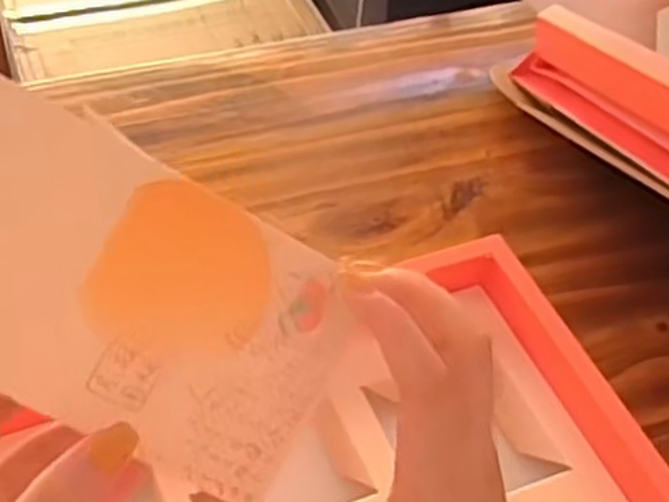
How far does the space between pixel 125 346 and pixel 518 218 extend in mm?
433

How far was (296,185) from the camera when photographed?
67.4cm

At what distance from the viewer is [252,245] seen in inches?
11.21

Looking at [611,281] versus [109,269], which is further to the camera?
[611,281]

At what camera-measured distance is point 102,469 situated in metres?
0.249

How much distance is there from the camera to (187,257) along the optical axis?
0.278 m

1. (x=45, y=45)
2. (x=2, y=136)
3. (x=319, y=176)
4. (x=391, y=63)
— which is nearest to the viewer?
(x=2, y=136)

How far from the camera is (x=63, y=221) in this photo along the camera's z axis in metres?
0.266

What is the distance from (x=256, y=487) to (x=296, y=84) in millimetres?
528

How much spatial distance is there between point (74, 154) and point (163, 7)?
1.223m

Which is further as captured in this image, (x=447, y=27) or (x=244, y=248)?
(x=447, y=27)

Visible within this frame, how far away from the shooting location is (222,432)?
0.282 metres

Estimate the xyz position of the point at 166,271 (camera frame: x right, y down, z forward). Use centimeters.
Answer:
(-5.3, 0.6, 27.6)

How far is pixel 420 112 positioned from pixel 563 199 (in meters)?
0.147

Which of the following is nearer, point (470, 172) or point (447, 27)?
point (470, 172)

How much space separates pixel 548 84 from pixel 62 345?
1.703 feet

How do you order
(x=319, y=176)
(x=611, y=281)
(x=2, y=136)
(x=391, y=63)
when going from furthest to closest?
1. (x=391, y=63)
2. (x=319, y=176)
3. (x=611, y=281)
4. (x=2, y=136)

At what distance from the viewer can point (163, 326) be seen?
0.276m

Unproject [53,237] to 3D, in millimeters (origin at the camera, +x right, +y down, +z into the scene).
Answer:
(-86, -4, 265)

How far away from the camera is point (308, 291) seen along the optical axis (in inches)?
11.41

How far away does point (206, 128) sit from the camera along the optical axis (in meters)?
0.711

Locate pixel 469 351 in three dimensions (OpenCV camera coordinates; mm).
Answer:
(43, 32, 286)
